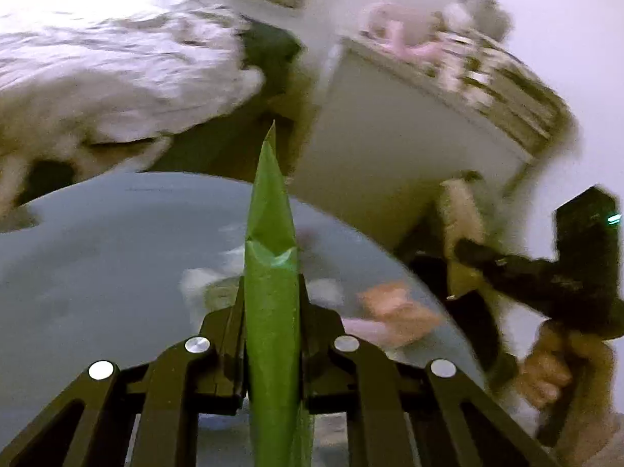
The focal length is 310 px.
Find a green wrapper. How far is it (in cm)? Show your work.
Pixel: (271, 276)
Endpoints: (244, 330), (301, 327)
Span in pixels = √((301 - 244)² + (330 - 327)²) = 57 px
Physical span ≈ 1.5 cm
Distance = focal length × physical span / span in pixels = 310 × 1.5 / 57 = 8.2 cm
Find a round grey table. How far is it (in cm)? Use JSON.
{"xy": [51, 276], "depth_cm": 19.8}
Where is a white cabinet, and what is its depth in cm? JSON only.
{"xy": [392, 144], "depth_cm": 69.9}
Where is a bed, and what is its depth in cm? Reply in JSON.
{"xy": [40, 73], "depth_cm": 37.1}
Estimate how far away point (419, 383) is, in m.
0.061
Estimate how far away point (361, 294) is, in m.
0.322
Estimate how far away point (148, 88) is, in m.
0.562
